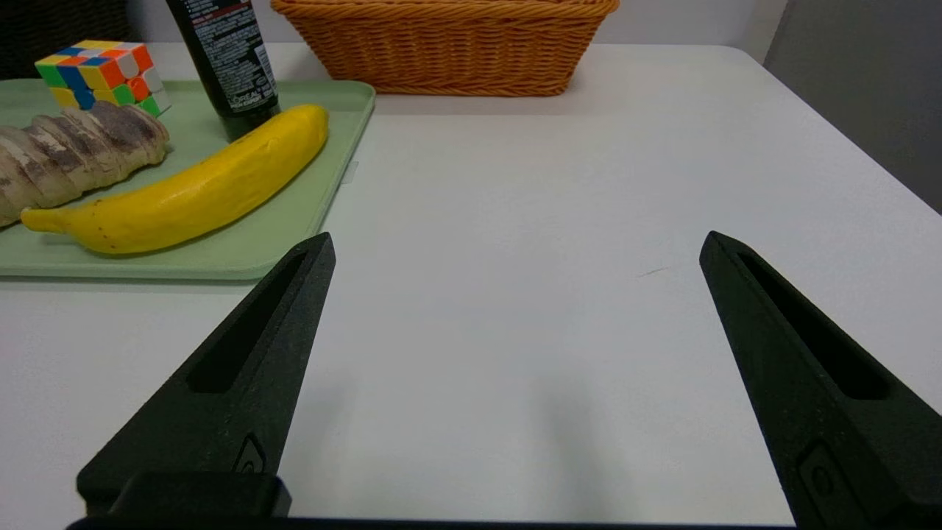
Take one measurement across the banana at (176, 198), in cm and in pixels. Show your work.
True size: about 16.7 cm
Edges: (72, 239), (326, 141)
Apparent size = sqrt((326 - 72)^2 + (239 - 141)^2) = 272 px
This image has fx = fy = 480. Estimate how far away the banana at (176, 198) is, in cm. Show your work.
Depth = focal length * true size / apparent size = 480 * 16.7 / 272 = 29.5 cm
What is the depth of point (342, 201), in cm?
32.0
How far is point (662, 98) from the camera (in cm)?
44.8
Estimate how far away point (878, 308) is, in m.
0.247
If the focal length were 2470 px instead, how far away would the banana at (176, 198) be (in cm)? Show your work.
Depth = focal length * true size / apparent size = 2470 * 16.7 / 272 = 151.7 cm
